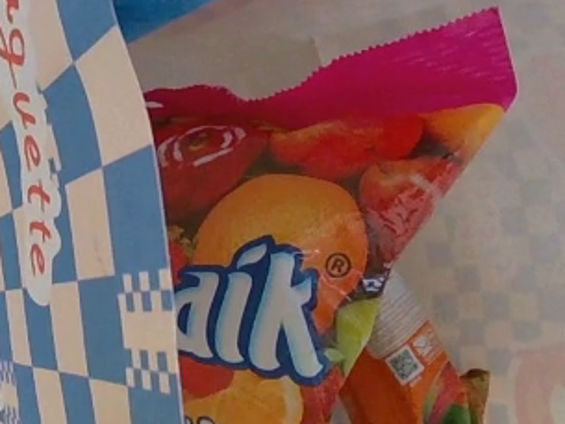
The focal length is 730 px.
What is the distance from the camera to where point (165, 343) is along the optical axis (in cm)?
7.0

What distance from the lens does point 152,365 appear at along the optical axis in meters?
0.07

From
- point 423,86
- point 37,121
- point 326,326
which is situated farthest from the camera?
point 423,86

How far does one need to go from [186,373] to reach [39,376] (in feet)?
0.28

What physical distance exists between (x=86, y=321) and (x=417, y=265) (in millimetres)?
285

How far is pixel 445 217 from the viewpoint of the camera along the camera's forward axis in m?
0.34

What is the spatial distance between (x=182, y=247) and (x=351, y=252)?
4.4 cm

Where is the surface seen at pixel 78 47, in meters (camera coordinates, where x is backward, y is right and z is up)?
(-0.077, -0.022, 0.018)

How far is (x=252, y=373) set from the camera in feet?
0.57

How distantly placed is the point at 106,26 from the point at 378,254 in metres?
0.12

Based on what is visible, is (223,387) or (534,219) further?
(534,219)

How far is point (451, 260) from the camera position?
1.135ft

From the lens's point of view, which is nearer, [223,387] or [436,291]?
[223,387]

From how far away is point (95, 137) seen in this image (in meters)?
0.08

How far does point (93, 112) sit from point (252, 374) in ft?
0.36

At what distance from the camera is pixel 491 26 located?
0.19m

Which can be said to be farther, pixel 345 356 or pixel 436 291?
pixel 436 291

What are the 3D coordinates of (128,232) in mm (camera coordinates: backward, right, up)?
(-73, -16, -2)

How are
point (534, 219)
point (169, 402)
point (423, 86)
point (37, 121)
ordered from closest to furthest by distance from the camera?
point (169, 402)
point (37, 121)
point (423, 86)
point (534, 219)

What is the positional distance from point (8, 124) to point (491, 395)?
28.1 centimetres

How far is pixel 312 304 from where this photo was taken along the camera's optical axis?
0.568ft

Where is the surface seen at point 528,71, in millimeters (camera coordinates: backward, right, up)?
(-288, 89, 52)

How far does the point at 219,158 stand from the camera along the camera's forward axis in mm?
197
